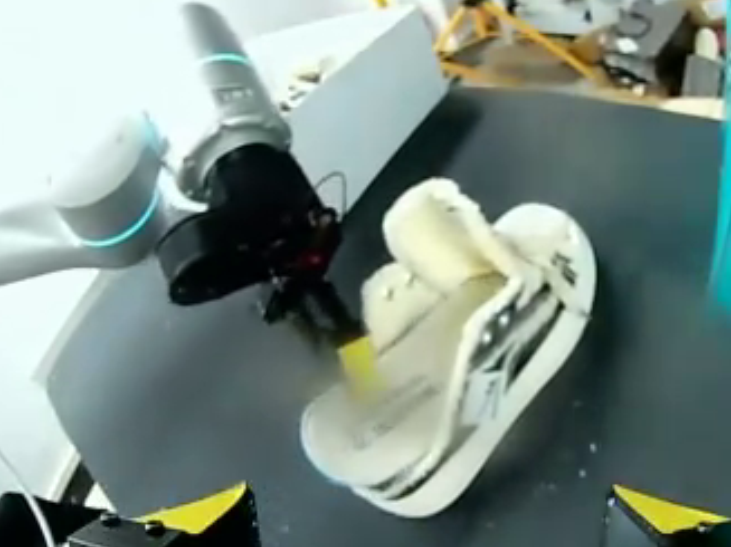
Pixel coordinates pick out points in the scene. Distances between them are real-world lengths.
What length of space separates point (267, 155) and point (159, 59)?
0.148 metres

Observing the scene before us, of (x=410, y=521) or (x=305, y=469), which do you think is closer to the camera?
(x=410, y=521)

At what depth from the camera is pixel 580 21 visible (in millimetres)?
1982

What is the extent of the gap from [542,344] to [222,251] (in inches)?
8.36

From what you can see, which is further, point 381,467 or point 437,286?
point 437,286

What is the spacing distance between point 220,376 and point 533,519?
0.329m

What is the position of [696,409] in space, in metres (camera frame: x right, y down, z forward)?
(0.219, 0.086, 0.248)

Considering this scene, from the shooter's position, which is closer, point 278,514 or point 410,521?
point 410,521

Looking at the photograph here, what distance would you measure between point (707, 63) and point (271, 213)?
1.762 meters

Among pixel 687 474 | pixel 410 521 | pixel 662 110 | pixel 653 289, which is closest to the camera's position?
pixel 687 474

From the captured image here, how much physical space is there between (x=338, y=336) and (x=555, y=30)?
8.082 feet

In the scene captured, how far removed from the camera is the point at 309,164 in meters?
0.478

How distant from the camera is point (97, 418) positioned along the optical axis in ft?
1.691

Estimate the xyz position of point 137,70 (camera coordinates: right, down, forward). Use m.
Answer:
(-0.791, -0.704, 1.372)

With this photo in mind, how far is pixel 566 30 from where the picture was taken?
6.765 ft

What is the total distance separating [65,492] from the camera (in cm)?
137.6

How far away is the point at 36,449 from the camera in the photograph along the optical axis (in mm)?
1312

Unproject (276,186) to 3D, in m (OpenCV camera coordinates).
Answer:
(-0.059, -0.057, 0.303)

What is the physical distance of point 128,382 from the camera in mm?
526

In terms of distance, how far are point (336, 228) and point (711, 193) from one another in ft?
1.120

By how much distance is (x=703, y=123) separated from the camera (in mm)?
407

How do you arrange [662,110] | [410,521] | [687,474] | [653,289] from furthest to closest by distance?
[662,110], [653,289], [410,521], [687,474]

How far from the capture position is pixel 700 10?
1.244 meters
